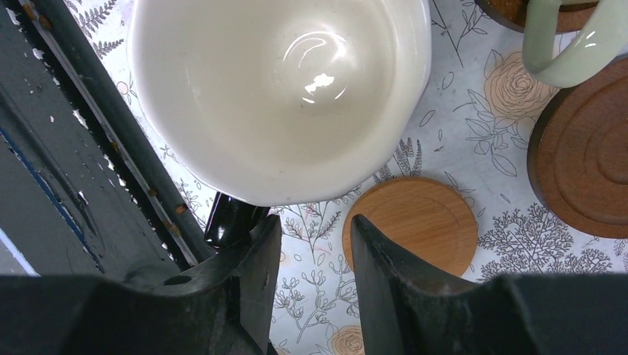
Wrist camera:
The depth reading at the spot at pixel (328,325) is 0.253 m.
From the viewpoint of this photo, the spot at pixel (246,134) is 0.098 m away.
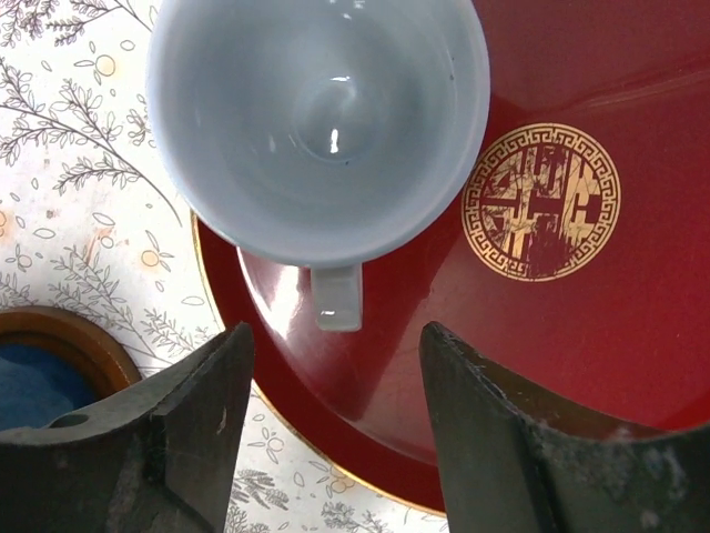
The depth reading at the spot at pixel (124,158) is 0.220 m.
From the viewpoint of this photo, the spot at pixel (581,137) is 0.211 m away.
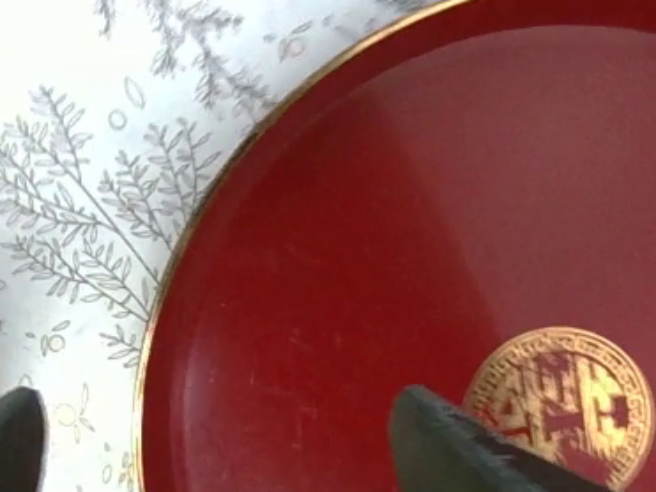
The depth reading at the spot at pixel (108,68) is 0.263 m.
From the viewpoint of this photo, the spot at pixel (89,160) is 0.263 m away.
